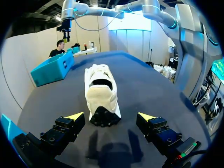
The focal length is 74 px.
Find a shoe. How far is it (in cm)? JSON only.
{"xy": [101, 89], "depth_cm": 13.5}
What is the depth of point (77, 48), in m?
1.578
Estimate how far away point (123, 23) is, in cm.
124.1
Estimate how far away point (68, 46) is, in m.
2.012
